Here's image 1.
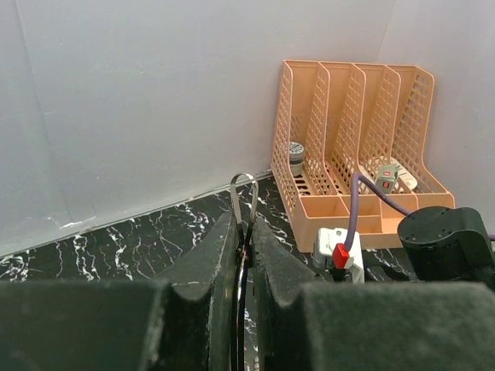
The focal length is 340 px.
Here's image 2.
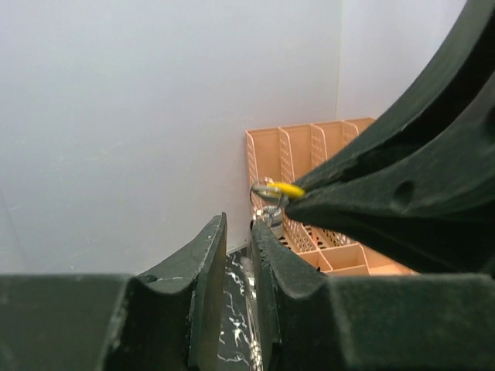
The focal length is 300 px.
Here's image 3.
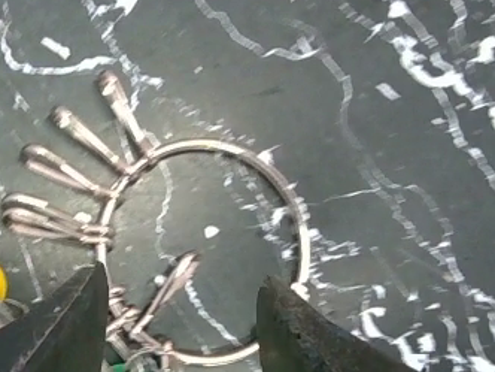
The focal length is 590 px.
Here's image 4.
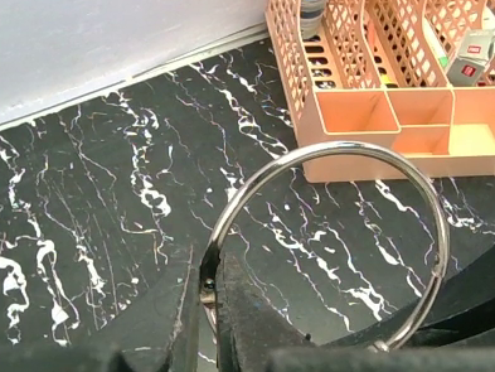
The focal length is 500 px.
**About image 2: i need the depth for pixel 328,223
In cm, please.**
I'd say 13.7cm.

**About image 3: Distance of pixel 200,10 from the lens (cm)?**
Depth: 23.5cm.

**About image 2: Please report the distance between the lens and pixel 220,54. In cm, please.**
About 63.7cm from the camera.

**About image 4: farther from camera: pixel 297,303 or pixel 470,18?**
The farther one is pixel 470,18.

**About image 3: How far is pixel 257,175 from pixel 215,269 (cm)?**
Roughly 4.1cm in a straight line.

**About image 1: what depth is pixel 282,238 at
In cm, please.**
It's 67.2cm away.

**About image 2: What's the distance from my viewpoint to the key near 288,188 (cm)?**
14.1cm, roughly.

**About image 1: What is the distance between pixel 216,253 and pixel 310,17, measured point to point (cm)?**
roughly 73.7cm

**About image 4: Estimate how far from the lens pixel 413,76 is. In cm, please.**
66.0cm.

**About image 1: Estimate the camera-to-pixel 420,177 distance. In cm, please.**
Somewhere near 77.5cm.

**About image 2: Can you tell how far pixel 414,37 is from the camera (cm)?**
I'd say 61.8cm.

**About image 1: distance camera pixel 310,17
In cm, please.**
Looks like 71.1cm.

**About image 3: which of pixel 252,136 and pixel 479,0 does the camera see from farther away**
The farther one is pixel 479,0.

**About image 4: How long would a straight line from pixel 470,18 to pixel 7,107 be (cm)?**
Looks like 61.3cm.

